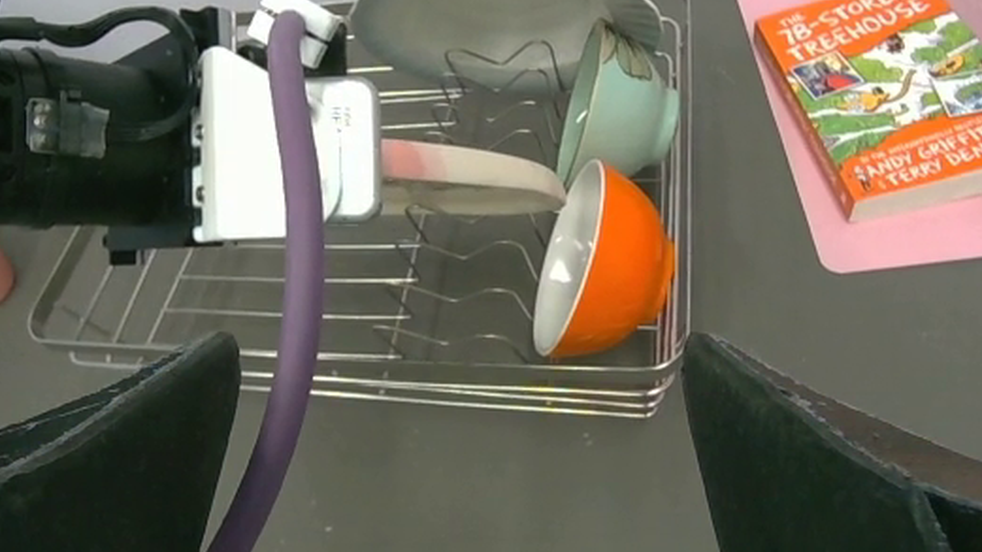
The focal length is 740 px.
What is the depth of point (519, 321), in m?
0.511
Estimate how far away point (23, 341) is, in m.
0.599
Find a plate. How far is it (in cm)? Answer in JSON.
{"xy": [481, 14], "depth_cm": 47.7}
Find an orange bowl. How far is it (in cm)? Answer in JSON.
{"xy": [611, 255], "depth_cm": 40.1}
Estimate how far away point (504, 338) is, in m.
0.505
